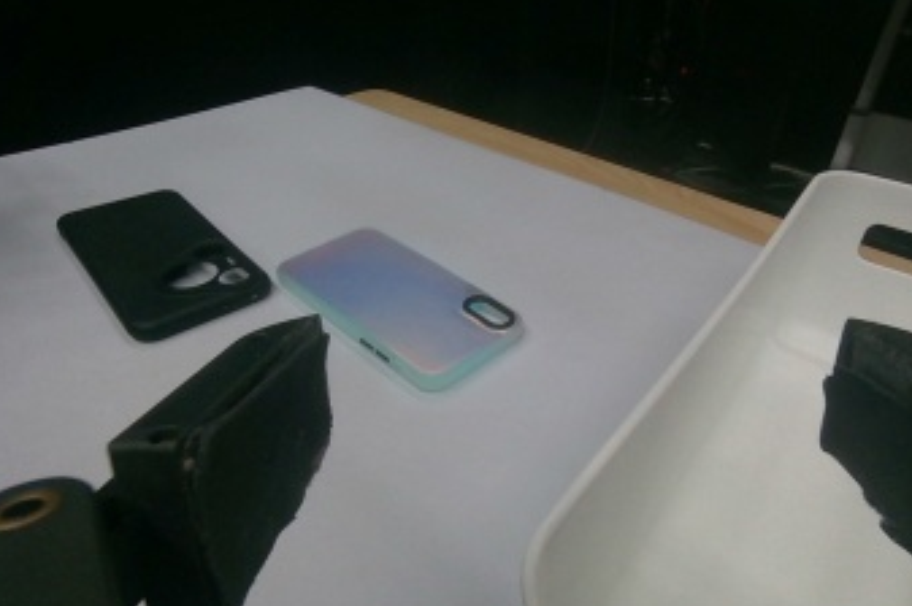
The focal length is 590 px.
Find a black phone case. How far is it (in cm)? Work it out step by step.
Position in the image: (171, 271)
Opposite edges: (103, 296), (209, 225)
Apparent size = √((209 - 103)² + (296 - 225)²) = 128 px
True size ≈ 8.0 cm
Depth = focal length × true size / apparent size = 590 × 8.0 / 128 = 36.9 cm
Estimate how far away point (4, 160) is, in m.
0.478
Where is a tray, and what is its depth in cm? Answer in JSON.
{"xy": [710, 539], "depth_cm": 22.7}
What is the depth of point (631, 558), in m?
0.218
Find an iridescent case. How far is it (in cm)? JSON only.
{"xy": [431, 325], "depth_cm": 32.8}
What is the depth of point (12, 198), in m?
0.427
